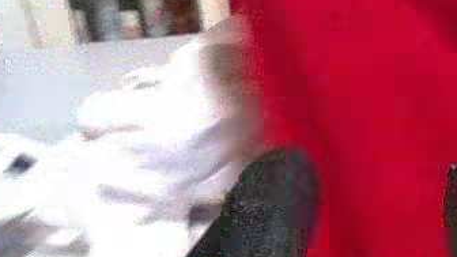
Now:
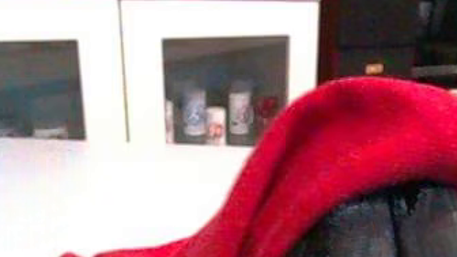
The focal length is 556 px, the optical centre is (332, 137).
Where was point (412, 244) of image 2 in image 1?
on the gripper
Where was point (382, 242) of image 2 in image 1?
on the gripper
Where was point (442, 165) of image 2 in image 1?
on the gripper
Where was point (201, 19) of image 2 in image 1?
out of view
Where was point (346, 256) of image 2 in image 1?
on the gripper
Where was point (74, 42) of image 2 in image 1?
out of view
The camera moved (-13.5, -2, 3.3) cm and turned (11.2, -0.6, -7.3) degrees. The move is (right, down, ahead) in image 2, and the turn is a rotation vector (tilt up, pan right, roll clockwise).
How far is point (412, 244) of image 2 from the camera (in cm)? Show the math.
Same point in image 1: it moves with the camera, so can't triangulate
Estimated depth ≈ 6.8 cm
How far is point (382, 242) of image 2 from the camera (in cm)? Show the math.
Same point in image 1: it moves with the camera, so can't triangulate
Estimated depth ≈ 6.7 cm
